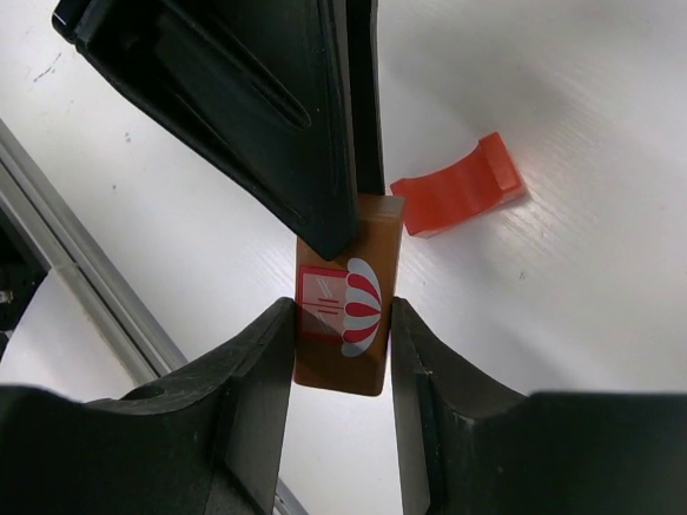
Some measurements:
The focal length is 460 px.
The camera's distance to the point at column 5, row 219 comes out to 412mm.
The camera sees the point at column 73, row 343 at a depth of 375mm.
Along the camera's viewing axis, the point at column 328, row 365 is 143mm out.
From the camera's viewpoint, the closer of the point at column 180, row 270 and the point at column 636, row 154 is the point at column 636, row 154.
